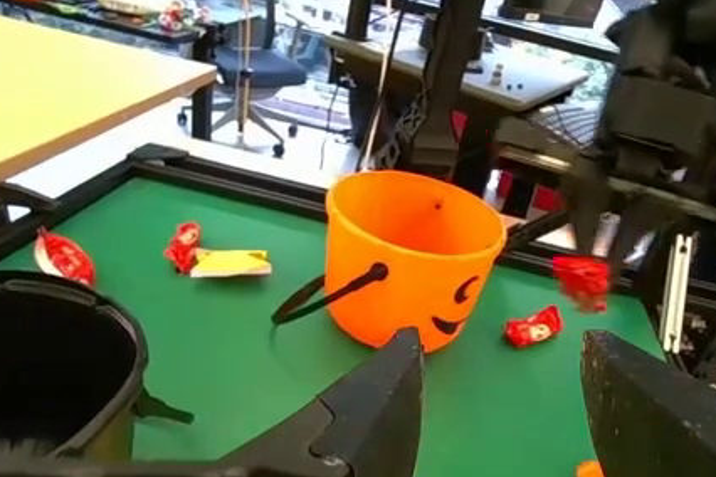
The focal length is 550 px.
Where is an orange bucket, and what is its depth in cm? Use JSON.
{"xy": [415, 232], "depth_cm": 62.4}
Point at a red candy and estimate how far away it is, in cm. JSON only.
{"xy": [535, 330], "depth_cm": 60.3}
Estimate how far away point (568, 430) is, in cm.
50.8
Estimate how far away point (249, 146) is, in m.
2.937
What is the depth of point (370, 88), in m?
1.180
